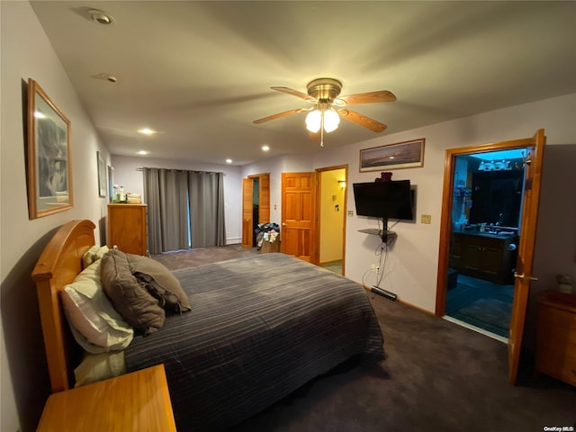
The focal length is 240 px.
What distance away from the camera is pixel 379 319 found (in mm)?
2949

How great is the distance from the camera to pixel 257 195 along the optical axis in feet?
23.4

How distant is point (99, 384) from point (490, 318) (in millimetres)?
3914

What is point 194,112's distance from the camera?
102 inches

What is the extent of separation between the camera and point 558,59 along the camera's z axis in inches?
61.4

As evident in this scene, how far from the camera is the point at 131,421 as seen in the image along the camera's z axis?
3.05 ft

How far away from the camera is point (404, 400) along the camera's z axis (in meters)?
1.79

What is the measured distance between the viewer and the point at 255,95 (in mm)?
2143

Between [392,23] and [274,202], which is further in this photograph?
[274,202]

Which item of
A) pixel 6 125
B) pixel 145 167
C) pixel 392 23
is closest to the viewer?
pixel 6 125

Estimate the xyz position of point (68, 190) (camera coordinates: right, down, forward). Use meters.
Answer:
(-1.52, -0.18, 1.67)

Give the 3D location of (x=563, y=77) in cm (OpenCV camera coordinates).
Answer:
(205, -102, 178)

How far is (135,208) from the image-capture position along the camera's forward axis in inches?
135

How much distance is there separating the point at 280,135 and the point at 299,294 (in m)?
2.40

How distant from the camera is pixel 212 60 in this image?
5.26 ft

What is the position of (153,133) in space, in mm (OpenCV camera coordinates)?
(-1953, -1195, 3486)

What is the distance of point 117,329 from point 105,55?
5.58ft

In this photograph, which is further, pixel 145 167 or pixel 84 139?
pixel 145 167

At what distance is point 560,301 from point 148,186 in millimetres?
6818

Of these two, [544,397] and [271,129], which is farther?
[271,129]

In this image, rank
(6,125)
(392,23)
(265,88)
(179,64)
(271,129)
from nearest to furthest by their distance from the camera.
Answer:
(6,125), (392,23), (179,64), (265,88), (271,129)

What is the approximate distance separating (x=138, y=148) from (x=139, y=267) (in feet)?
12.6

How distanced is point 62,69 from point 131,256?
140 cm
